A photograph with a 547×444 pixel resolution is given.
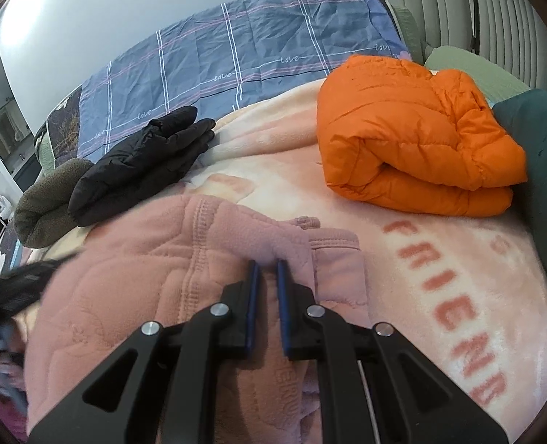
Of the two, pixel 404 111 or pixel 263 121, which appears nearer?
pixel 404 111

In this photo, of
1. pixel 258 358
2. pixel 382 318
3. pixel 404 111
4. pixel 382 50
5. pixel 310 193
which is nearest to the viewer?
pixel 258 358

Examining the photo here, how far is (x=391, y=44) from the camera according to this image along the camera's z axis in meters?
0.546

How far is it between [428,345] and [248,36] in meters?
0.946

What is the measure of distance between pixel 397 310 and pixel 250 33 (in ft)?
3.028

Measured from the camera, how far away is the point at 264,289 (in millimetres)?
106

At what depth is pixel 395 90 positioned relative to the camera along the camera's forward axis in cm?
17.7

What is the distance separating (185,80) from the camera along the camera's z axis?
0.684 metres

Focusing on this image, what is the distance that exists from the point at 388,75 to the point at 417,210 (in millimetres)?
186

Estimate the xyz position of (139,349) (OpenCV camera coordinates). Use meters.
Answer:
(-0.043, 0.042, 0.054)

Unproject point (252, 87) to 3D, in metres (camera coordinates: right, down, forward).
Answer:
(-0.066, -0.443, 0.645)

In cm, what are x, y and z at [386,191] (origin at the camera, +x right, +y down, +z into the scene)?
(9.7, -2.5, 17.4)

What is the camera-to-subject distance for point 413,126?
14.1 cm

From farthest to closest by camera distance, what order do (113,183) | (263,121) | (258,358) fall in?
(263,121) > (113,183) > (258,358)

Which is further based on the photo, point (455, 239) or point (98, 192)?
point (98, 192)

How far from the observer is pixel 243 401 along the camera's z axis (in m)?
0.065

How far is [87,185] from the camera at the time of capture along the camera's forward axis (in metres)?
0.253

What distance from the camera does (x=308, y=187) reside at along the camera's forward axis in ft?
0.739

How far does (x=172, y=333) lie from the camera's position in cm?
7.0

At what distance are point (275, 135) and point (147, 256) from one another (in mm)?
318

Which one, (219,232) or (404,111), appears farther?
(404,111)

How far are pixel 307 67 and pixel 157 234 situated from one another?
75.7 cm

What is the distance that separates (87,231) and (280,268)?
350 mm
